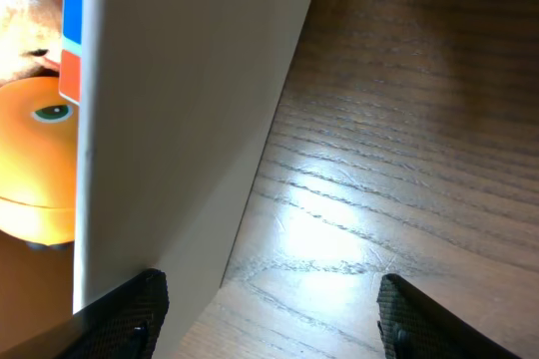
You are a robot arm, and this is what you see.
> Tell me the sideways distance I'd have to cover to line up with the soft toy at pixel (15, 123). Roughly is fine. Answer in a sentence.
The TCP must translate sideways to align with the soft toy at pixel (15, 123), by 9 cm left.
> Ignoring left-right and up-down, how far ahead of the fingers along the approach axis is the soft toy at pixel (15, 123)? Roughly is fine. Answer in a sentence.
The fingertips would draw level with the soft toy at pixel (15, 123) after a forward move of 4 cm.
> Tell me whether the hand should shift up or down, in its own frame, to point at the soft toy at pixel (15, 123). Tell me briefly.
Shift up.
